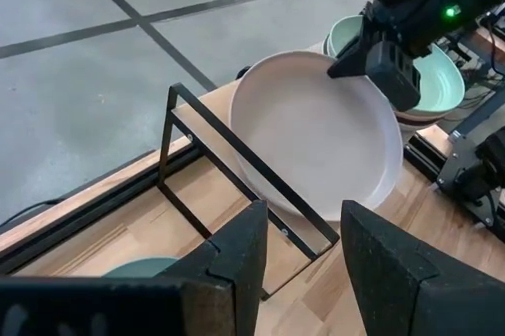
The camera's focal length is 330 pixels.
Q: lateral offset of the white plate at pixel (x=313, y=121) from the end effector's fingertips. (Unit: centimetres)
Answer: It comes to 3 cm right.
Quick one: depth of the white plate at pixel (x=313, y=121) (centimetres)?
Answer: Looks like 37 cm.
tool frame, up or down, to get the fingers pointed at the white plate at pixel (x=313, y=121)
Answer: Move the gripper down.
